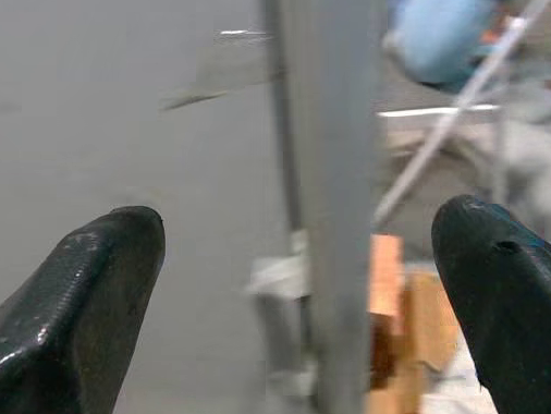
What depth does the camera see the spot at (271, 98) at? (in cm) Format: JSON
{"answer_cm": 18.4}
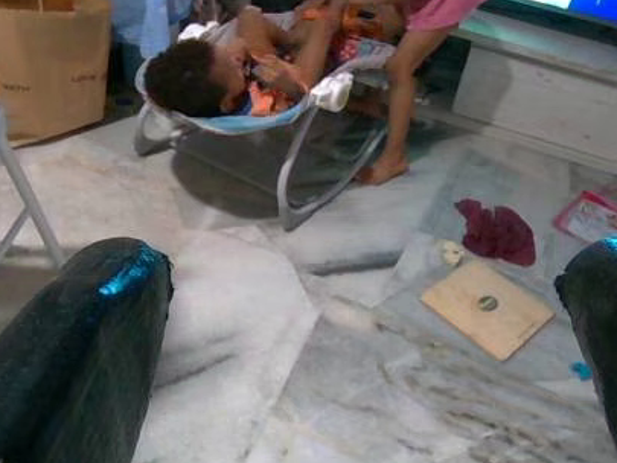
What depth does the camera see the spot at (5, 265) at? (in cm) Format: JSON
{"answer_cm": 119.2}
